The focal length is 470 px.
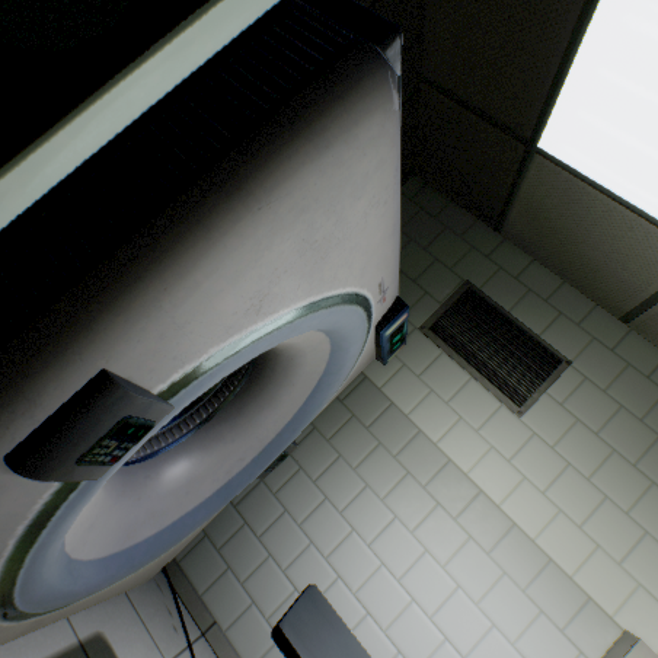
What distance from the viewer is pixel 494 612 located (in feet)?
9.34

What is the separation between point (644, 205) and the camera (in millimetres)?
2319

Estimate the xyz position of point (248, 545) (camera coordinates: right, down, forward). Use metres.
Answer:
(-0.53, 1.39, 3.11)

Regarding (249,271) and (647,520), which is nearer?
(249,271)

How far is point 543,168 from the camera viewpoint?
2.62 m

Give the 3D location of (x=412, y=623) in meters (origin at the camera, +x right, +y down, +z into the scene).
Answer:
(0.48, 1.70, 2.88)

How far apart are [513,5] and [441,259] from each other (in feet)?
5.78

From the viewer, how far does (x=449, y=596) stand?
2897mm

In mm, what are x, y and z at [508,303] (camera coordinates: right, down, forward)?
(1253, -195, 3345)

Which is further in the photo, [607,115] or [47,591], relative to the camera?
[607,115]

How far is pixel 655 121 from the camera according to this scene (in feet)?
6.37

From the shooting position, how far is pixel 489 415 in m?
3.15

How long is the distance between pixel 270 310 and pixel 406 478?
7.23 ft

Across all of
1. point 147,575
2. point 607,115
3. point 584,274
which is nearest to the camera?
point 607,115

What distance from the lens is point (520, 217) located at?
10.3ft

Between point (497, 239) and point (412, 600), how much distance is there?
246cm

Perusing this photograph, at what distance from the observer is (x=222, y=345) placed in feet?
3.90

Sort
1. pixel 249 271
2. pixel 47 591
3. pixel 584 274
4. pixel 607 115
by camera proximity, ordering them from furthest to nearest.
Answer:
1. pixel 584 274
2. pixel 607 115
3. pixel 47 591
4. pixel 249 271

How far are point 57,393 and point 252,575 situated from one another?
101 inches

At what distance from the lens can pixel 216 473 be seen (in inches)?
91.7

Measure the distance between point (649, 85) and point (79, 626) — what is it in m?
3.37

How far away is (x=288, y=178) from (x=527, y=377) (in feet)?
8.77

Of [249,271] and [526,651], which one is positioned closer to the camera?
[249,271]
